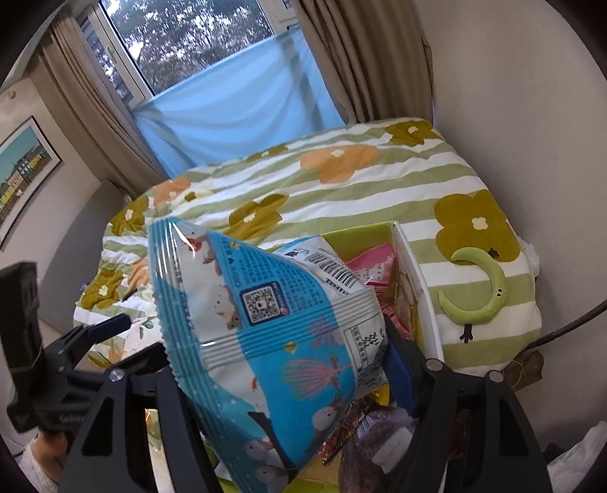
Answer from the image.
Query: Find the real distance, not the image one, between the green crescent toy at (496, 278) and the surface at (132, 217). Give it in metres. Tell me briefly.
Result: Looks like 1.562 meters.
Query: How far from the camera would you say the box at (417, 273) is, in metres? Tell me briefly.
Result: Maybe 0.189 meters.
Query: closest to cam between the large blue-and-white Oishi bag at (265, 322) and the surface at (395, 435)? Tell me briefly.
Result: The large blue-and-white Oishi bag at (265, 322) sits closer.
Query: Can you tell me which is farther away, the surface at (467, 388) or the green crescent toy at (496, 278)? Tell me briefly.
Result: The green crescent toy at (496, 278) is farther.
